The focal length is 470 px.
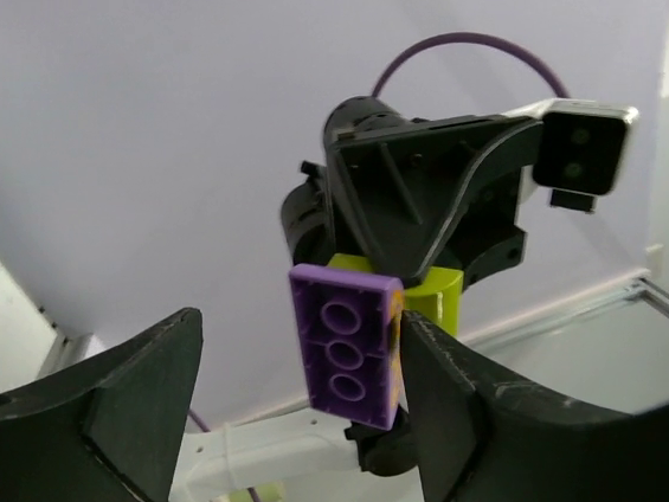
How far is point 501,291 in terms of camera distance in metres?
0.823

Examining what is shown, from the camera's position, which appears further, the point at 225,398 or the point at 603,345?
the point at 603,345

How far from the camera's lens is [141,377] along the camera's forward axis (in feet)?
0.314

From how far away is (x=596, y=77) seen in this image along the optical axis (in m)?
0.675

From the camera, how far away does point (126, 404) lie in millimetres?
88

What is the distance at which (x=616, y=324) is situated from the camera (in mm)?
957

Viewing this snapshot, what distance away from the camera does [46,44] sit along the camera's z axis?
0.514 meters

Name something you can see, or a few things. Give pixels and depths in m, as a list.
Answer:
- purple brick (347, 347): 0.154 m

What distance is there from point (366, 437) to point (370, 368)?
33.1 cm

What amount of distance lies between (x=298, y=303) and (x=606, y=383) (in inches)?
44.06

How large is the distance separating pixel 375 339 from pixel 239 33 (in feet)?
1.695

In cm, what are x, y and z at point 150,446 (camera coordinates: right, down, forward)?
(-4.1, 4.4, 10.1)

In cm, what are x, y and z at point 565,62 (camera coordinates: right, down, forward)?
(31.6, -25.9, 65.4)

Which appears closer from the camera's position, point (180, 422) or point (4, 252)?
point (180, 422)

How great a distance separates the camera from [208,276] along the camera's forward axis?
698 mm

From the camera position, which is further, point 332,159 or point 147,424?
point 332,159

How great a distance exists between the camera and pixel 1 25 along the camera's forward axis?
1.627 ft

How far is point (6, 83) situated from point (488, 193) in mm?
558
